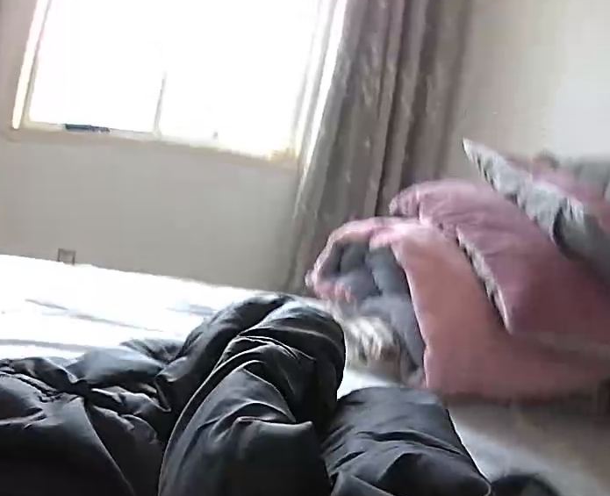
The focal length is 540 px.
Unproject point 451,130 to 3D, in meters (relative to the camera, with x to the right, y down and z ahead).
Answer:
(0.730, -0.620, 2.668)

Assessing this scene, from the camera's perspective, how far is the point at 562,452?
72.0 centimetres

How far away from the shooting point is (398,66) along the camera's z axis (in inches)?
102.52

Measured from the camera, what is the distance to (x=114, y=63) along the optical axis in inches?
100.26

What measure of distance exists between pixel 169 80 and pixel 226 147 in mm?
467

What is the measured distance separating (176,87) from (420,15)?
127.1 centimetres

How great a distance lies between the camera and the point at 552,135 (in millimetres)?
1856

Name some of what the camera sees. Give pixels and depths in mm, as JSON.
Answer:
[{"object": "pink pillows", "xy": [501, 303], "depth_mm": 909}]

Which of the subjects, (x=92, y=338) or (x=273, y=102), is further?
(x=273, y=102)

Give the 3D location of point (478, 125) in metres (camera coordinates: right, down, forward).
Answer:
(0.796, -0.603, 2.427)

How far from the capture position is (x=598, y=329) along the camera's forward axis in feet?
2.834

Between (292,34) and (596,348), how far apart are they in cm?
236.1

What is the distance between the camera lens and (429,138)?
267.7 centimetres

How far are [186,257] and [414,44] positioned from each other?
61.58 inches

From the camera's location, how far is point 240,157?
264.2 cm

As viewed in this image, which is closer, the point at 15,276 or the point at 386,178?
the point at 15,276

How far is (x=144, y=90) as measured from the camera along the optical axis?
2597 millimetres

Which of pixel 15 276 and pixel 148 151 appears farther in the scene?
pixel 148 151
